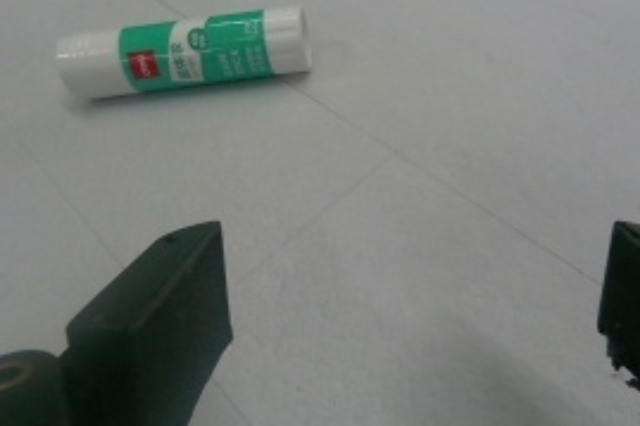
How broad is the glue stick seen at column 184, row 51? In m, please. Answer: Approximately 0.024 m.
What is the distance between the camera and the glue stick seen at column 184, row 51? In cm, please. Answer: The glue stick seen at column 184, row 51 sits about 19.5 cm away.
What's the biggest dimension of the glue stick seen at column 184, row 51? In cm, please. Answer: It's 9.6 cm long.
